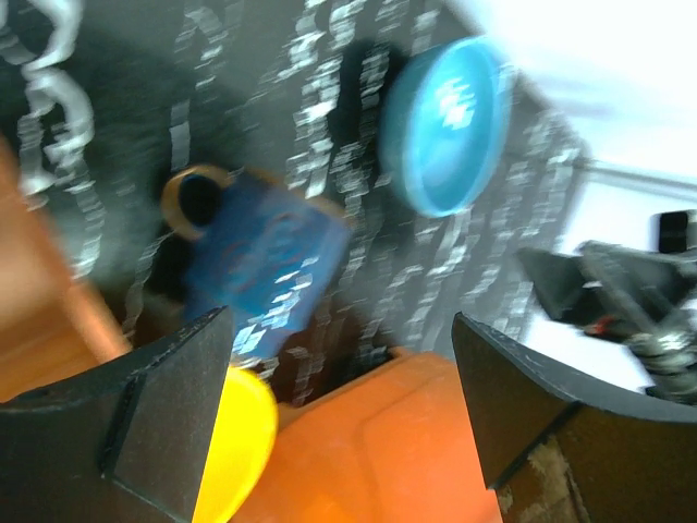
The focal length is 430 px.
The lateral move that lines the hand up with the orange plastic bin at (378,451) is 1.9 cm right.
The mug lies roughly 5.4 cm from the fingertips.
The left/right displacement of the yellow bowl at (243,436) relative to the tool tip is 5.5 cm left.
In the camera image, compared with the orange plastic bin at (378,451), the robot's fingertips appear higher.
